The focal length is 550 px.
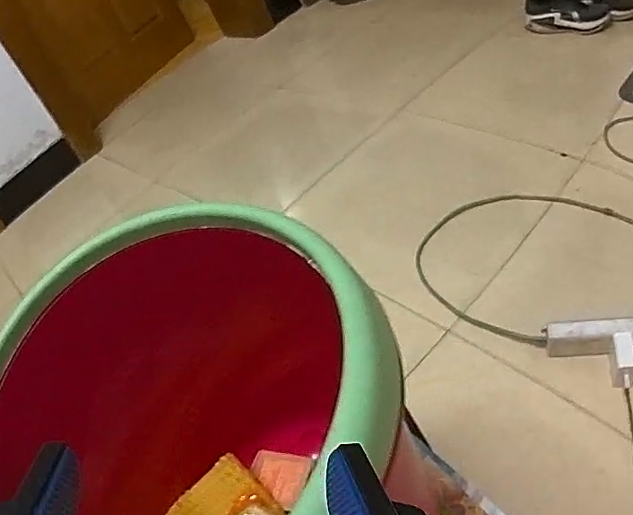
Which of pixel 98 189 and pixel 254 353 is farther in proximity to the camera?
pixel 98 189

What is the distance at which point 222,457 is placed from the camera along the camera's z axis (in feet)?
1.31

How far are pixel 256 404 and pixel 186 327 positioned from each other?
3.59 inches

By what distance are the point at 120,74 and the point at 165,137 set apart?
24.27 inches

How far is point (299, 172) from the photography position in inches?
51.58

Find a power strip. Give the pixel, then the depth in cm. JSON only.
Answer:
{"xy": [606, 336], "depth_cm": 70.0}

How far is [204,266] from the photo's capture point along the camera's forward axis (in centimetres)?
30.5

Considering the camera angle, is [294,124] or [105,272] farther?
[294,124]

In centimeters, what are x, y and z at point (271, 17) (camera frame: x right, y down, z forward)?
(-15.3, -100.9, 217.7)

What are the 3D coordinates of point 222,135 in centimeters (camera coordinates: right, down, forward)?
(-26.5, -35.8, 158.7)

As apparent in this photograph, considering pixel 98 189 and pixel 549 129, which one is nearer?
pixel 549 129

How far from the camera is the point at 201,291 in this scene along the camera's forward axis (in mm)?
319

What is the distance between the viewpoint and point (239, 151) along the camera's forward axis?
148.2 cm

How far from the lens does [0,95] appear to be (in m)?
1.55

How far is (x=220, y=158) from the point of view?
1.50 meters

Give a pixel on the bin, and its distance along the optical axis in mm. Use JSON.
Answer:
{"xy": [368, 327], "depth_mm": 196}

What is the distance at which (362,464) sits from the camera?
4.22 inches

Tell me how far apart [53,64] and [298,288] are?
5.840ft

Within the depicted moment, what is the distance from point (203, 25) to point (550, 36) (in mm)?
1704
